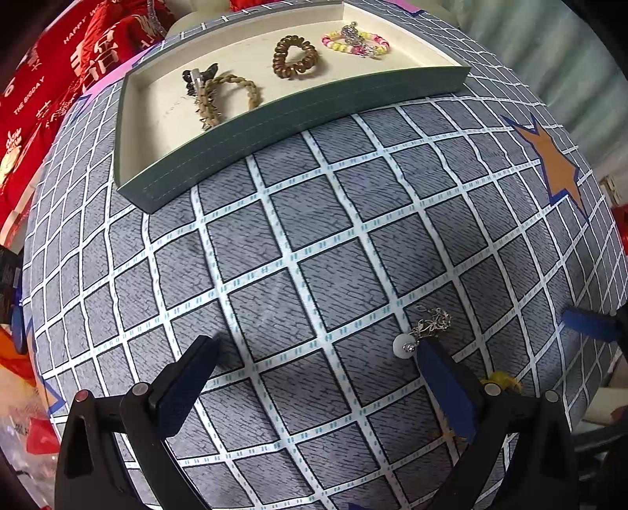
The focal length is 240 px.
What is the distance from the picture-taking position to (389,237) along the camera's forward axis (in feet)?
0.39

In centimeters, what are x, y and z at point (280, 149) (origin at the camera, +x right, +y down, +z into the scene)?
(-2.2, -7.2, 13.2)

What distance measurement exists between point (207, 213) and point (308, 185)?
0.193 feet

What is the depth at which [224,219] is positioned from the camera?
0.402 ft

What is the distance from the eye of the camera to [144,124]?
0.14 meters

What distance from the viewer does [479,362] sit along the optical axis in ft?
0.34

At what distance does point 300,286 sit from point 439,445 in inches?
4.65

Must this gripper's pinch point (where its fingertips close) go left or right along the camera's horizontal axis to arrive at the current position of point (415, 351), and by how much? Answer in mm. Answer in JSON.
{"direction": "right", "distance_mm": 48}

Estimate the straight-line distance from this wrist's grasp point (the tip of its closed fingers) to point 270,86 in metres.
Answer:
0.18

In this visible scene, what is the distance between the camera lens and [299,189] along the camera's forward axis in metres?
0.13

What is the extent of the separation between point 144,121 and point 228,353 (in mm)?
206

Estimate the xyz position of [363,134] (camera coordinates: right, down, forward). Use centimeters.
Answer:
(3.0, -8.5, 13.5)

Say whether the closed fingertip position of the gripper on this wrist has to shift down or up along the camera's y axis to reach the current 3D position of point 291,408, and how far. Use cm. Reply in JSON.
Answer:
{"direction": "down", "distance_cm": 3.2}

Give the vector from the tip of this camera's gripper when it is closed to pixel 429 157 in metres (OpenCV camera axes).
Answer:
(0.073, -0.106, 0.001)

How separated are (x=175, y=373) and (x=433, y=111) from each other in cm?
22.5

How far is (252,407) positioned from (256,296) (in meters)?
0.06

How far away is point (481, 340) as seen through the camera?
107 millimetres

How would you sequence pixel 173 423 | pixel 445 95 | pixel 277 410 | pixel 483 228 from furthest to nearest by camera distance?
pixel 445 95 → pixel 483 228 → pixel 277 410 → pixel 173 423

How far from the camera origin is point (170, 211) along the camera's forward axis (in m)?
0.12

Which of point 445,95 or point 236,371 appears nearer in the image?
point 236,371

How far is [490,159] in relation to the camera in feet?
0.44

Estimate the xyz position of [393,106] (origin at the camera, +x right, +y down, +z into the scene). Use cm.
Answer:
(5.6, -11.9, 14.3)

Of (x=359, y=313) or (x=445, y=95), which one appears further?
(x=445, y=95)

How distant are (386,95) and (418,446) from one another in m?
0.21

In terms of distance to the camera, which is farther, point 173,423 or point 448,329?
point 448,329

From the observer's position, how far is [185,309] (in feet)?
0.37

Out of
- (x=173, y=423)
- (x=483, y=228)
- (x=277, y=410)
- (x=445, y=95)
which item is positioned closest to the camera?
(x=173, y=423)
